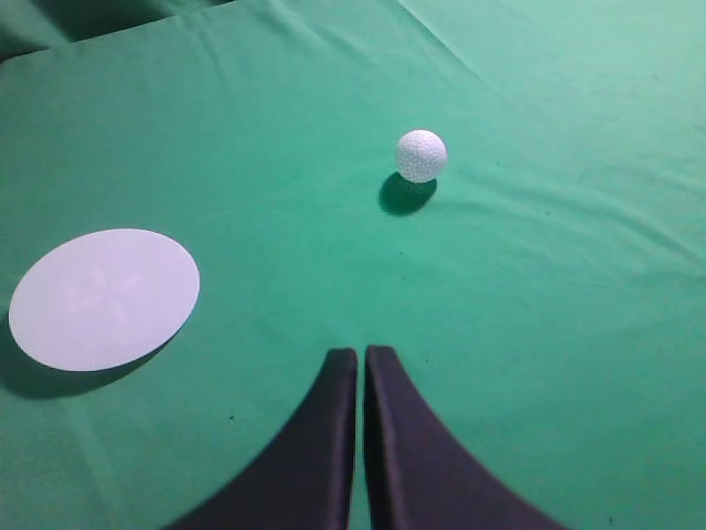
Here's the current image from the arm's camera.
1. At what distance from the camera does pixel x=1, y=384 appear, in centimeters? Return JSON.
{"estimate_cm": 33.1}
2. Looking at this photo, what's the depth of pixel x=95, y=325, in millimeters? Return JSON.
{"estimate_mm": 347}
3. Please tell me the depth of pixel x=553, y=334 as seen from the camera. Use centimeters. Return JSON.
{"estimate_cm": 32.5}
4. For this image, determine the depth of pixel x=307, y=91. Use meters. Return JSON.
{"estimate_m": 0.523}
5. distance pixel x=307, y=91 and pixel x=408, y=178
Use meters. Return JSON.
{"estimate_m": 0.171}
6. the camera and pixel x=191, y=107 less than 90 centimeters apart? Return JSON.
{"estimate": true}
